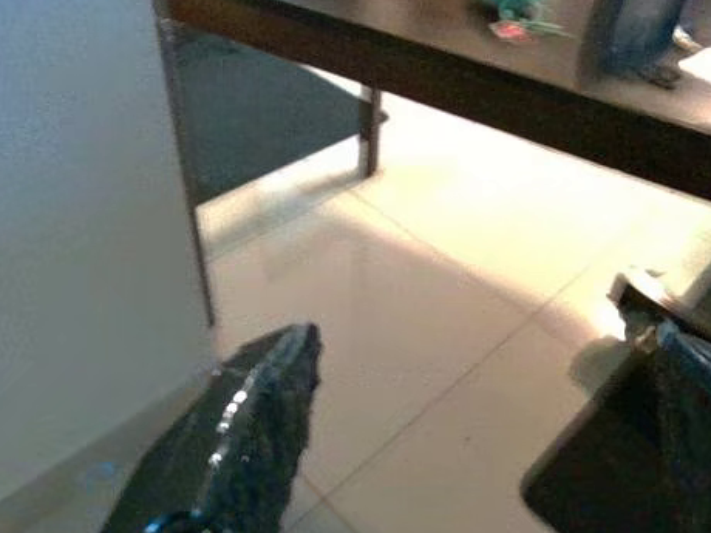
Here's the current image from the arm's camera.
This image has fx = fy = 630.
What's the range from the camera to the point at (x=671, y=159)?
Close to 54.3 centimetres.
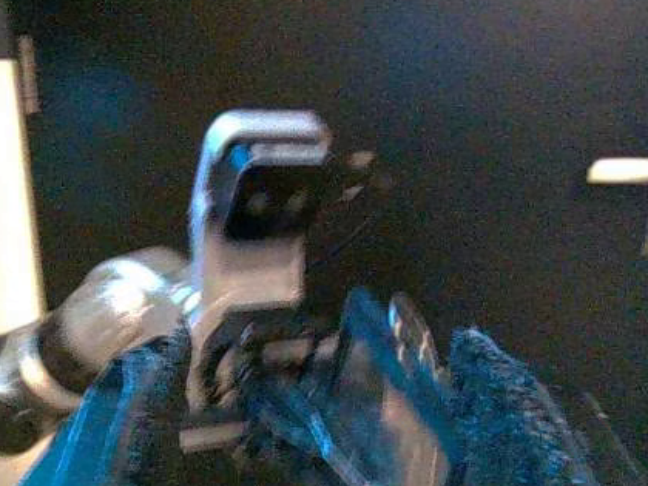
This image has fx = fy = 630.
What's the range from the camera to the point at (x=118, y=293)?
Close to 31.7 centimetres.
